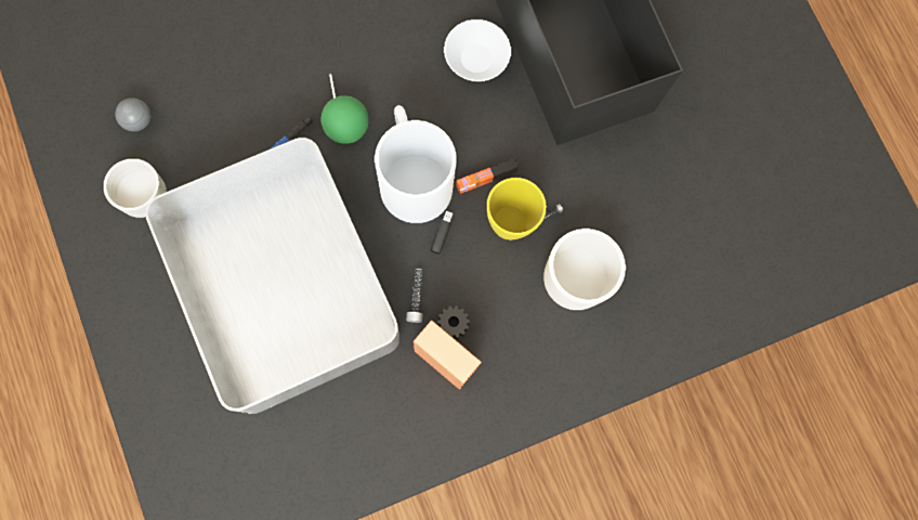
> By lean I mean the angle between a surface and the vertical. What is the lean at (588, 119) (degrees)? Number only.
0
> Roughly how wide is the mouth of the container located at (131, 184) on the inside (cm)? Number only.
5.7
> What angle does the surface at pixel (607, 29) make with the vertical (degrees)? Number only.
90
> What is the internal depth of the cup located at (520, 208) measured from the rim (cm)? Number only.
7.0
